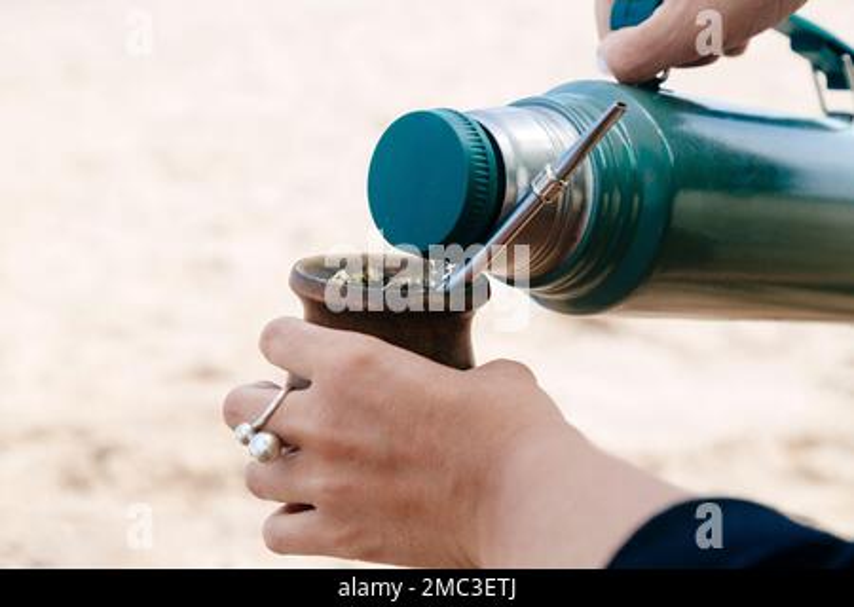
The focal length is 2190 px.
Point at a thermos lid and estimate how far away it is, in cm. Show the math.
Position in the image: (435, 181)
Endpoints: (424, 251), (446, 110)
Apparent size = sqrt((446 - 424)^2 + (251 - 110)^2) = 143 px
Actual size: about 5.4 cm
Distance = focal length * actual size / apparent size = 2190 * 5.4 / 143 = 82.7 cm
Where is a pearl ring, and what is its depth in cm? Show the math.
Position in the image: (257, 433)
Endpoints: (253, 456), (289, 382)
Apparent size = sqrt((289 - 253)^2 + (456 - 382)^2) = 82 px
Actual size: about 3.1 cm
Distance = focal length * actual size / apparent size = 2190 * 3.1 / 82 = 82.8 cm
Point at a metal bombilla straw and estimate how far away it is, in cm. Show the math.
Position in the image: (534, 200)
Endpoints: (448, 291), (625, 105)
Apparent size = sqrt((625 - 448)^2 + (291 - 105)^2) = 257 px
Actual size: about 9.5 cm
Distance = focal length * actual size / apparent size = 2190 * 9.5 / 257 = 81.0 cm
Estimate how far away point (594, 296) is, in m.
0.913
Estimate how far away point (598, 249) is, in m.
0.883
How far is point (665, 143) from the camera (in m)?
0.917
